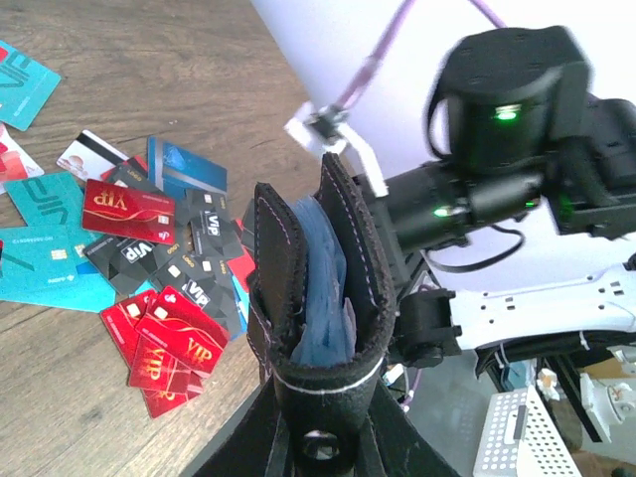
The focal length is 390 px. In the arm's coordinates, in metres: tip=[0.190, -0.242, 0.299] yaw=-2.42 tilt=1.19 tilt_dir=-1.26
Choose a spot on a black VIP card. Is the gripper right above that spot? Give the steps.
Black VIP card: at (215, 238)
Where the gripper would land: (32, 458)
Gap right in the image ≈ 0.104 m
Gap up in the image ≈ 0.231 m
Image right, in the arm's axes = (cos(yaw), sin(yaw)) = (cos(-2.42), sin(-2.42)) = (-0.751, -0.661)
Image up, in the arm's axes = (-sin(yaw), cos(yaw)) = (0.661, -0.751)
Move = gap right × image right + gap up × image up = 0.104 × (-0.751, -0.661) + 0.231 × (0.661, -0.751) = (0.075, -0.242) m
New position = tip + move = (0.190, -0.242) + (0.075, -0.242) = (0.265, -0.484) m
Distance to move = √(0.075² + (-0.242)²) = 0.253 m
Lined up (within 0.02 m)? 0.253 ≥ 0.02, so no
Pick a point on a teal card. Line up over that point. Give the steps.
Teal card: at (27, 83)
Where the gripper would land: (32, 458)
Gap right in the image ≈ -0.114 m
Gap up in the image ≈ 0.302 m
Image right, in the arm's axes = (cos(yaw), sin(yaw)) = (cos(-2.42), sin(-2.42)) = (-0.751, -0.661)
Image up, in the arm's axes = (-sin(yaw), cos(yaw)) = (0.661, -0.751)
Move = gap right × image right + gap up × image up = -0.114 × (-0.751, -0.661) + 0.302 × (0.661, -0.751) = (0.285, -0.151) m
New position = tip + move = (0.190, -0.242) + (0.285, -0.151) = (0.475, -0.393) m
Distance to move = √(0.285² + (-0.151)²) = 0.323 m
Lined up already (within 0.02 m)? 0.323 ≥ 0.02, so no
